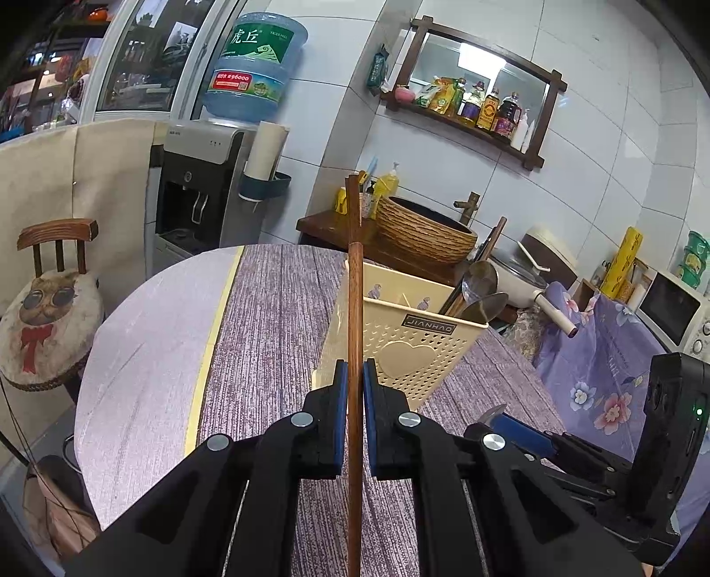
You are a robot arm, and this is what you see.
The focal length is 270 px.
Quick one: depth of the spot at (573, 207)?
Its depth is about 94.0 cm.
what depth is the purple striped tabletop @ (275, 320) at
It's roughly 39.0 cm from the lens.
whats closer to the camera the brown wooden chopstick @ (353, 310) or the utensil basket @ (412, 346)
I'd say the brown wooden chopstick.
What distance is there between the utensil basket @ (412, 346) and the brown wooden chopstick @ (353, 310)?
About 12.6 cm.
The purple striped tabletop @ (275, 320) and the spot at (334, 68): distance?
It's about 84.6 cm.
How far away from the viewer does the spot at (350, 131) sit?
Looks like 89.9 cm.
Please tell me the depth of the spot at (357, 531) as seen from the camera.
It's 9.0 cm away.
